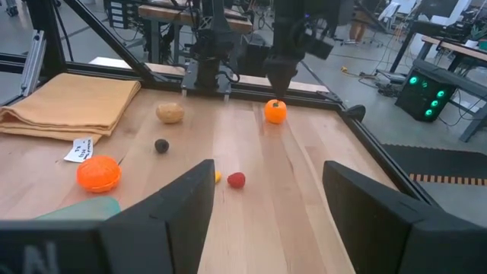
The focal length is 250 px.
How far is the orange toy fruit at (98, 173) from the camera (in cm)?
34.0
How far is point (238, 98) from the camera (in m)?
0.646
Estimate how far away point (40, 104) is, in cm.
44.0
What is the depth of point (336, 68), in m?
4.389
